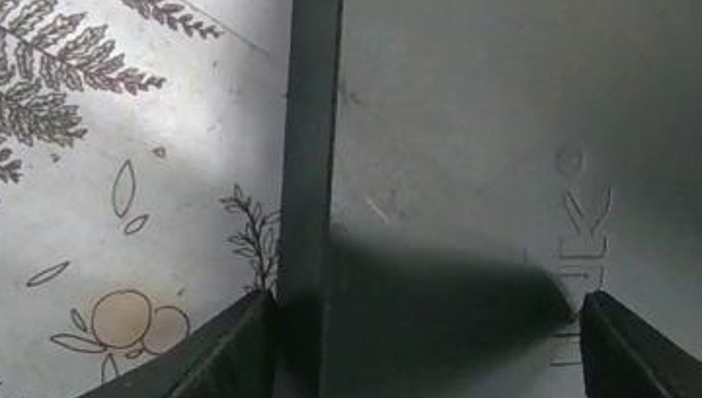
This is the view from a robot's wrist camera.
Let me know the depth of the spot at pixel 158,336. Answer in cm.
14.9cm
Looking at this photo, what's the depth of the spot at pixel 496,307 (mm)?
144mm
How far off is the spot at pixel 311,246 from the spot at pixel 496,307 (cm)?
3.4cm
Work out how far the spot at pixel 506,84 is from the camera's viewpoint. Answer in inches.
5.5in
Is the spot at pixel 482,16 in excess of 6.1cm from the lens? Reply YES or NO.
YES
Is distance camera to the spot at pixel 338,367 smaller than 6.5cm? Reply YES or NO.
NO
